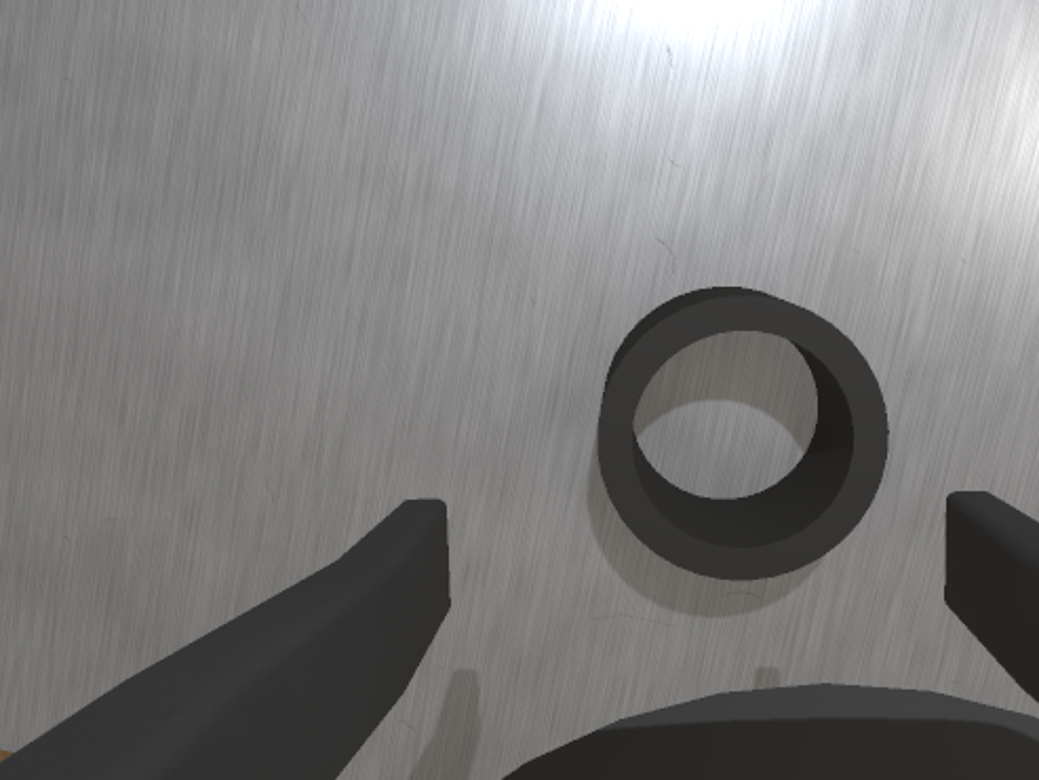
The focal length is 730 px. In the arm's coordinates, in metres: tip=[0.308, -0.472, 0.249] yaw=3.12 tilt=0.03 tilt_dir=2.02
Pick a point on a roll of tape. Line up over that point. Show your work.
Roll of tape: at (772, 513)
Going straight down, the gripper lands at: (660, 389)
Error right in the image ≈ 0.040 m
Error up in the image ≈ -0.043 m
Image right, in the arm's axes = (cos(yaw), sin(yaw)) = (cos(3.12), sin(3.12)) = (-1.000, 0.022)
Image up, in the arm's axes = (-sin(yaw), cos(yaw)) = (-0.022, -1.000)
Move = error right × image right + error up × image up = 0.040 × (-1.000, 0.022) + (-0.043) × (-0.022, -1.000) = (-0.039, 0.044) m
Target = tip + move = (0.308, -0.472) + (-0.039, 0.044) = (0.269, -0.428) m
Length of the move = √((-0.039)² + 0.044²) = 0.059 m
Lined up before the move (within 0.02 m)? 0.059 ≥ 0.02, so no
